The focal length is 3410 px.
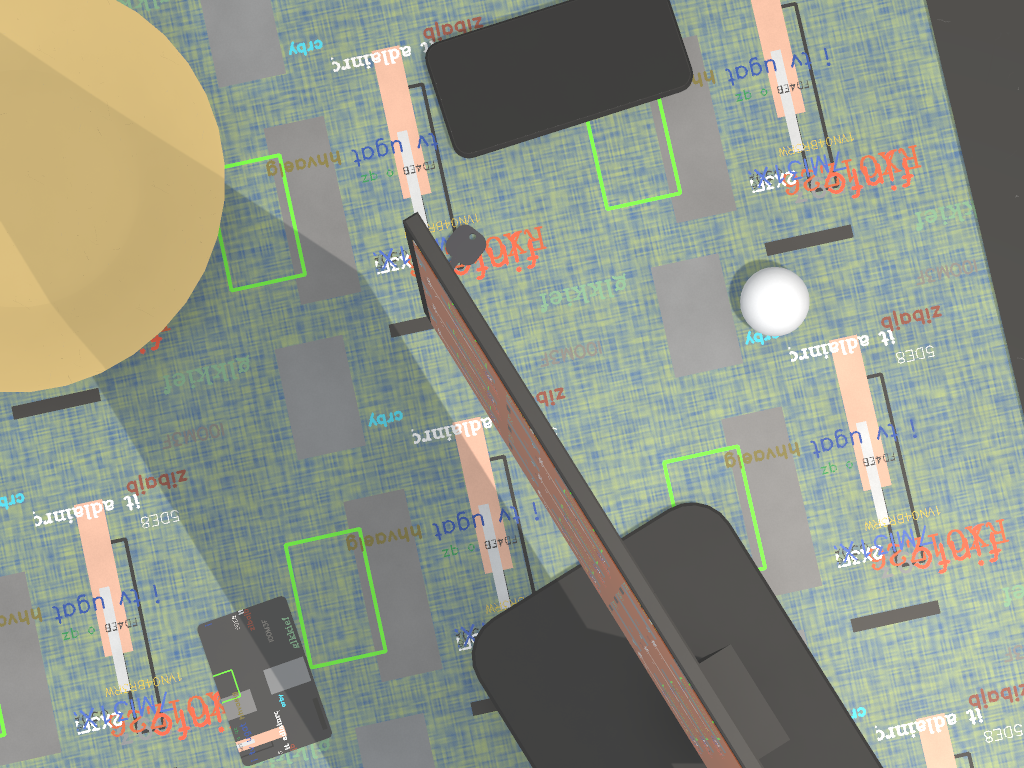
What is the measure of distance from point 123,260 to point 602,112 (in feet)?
0.955

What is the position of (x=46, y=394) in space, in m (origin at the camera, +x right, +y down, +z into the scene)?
(-0.270, 0.006, 1.977)

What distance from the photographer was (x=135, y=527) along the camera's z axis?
6.459ft

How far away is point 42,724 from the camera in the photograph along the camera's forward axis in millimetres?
1957

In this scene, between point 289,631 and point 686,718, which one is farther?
point 289,631

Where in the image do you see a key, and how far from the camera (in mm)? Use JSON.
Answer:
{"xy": [465, 246], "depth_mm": 1982}

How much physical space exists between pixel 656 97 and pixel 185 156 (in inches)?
10.85

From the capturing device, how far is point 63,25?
78.16 inches

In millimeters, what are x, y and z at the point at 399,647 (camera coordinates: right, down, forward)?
(-65, 151, 1961)

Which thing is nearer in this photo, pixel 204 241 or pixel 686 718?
pixel 686 718

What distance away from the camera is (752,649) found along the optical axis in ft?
6.398

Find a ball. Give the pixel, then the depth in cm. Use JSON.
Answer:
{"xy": [774, 301], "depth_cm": 194.1}

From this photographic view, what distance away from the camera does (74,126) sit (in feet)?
6.526

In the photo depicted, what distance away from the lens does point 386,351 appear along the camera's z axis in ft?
6.492

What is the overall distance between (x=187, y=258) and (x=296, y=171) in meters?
0.084

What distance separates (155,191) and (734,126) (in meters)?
0.339

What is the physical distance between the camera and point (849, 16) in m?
1.998

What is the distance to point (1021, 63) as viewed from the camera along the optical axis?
9.201 ft
